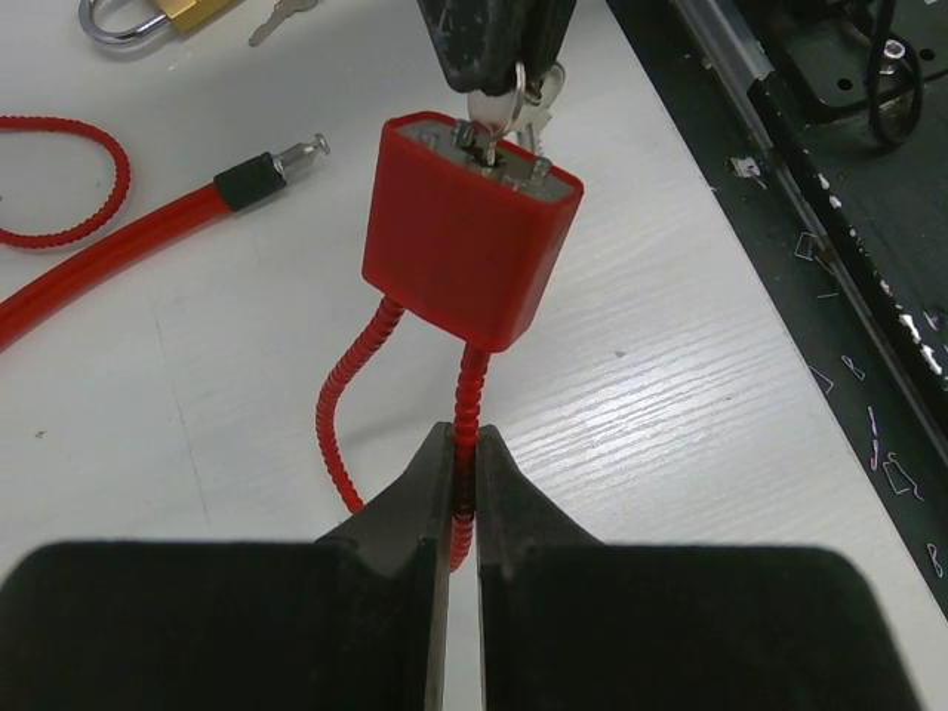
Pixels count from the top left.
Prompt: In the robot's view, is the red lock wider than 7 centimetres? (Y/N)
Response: N.

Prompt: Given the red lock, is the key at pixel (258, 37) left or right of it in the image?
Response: Left.

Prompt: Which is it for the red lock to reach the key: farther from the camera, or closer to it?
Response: Farther.

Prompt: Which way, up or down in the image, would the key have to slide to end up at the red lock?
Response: Down.

